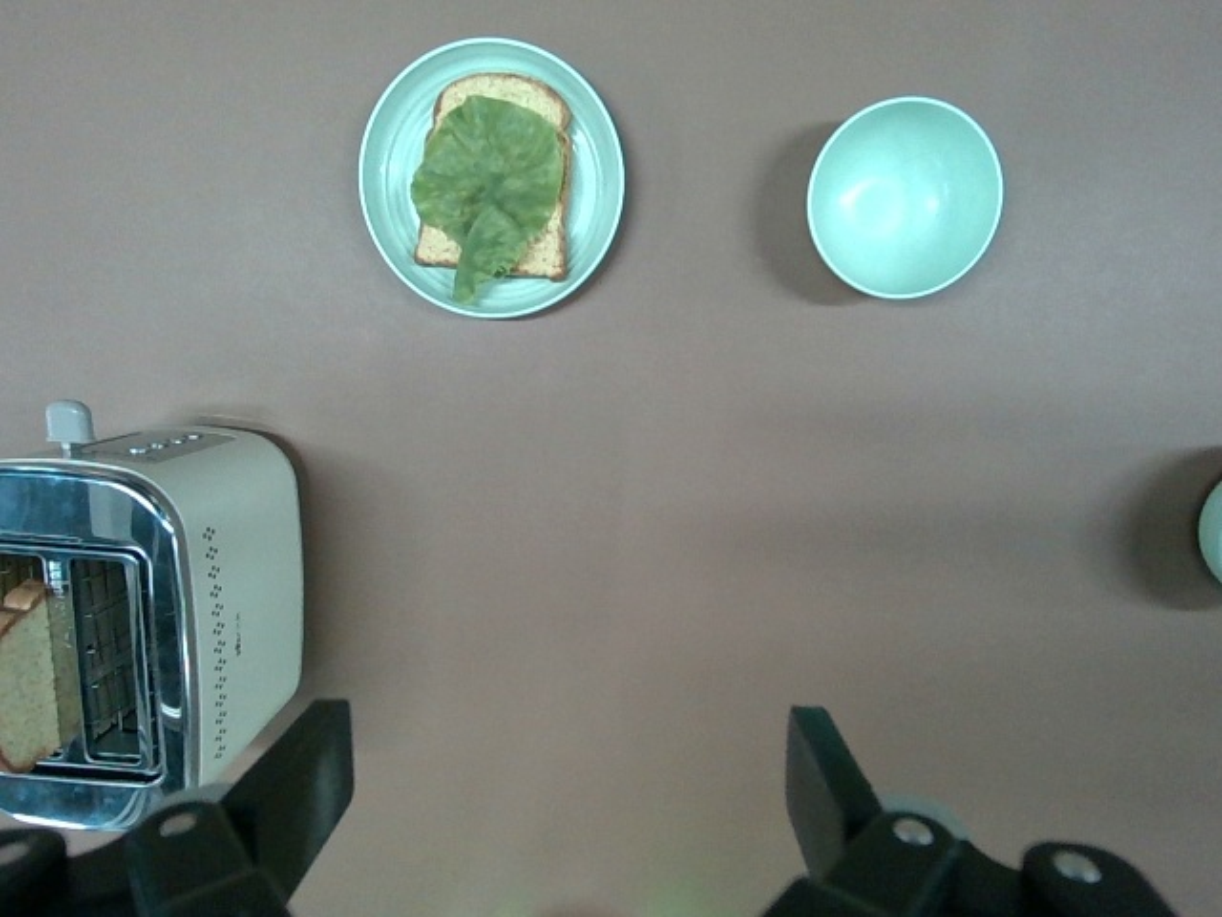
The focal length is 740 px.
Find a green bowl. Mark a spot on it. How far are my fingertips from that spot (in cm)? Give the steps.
Where the fingertips would meet: pixel (570, 746), depth ≈ 16.4 cm
Green bowl: pixel (905, 180), depth ≈ 54.9 cm
Forward = object depth - fingertip depth = 54.9 - 16.4 = 38.5 cm
Right of the fingertips ≈ 22.6 cm
Down from the fingertips ≈ -27.6 cm
Distance = sqrt(forward^2 + right^2 + down^2) = sqrt(38.5^2 + 22.6^2 + (-27.6)^2) = 52.5 cm
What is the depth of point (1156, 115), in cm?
54.6
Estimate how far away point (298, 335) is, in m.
0.598
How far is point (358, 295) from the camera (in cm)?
59.0
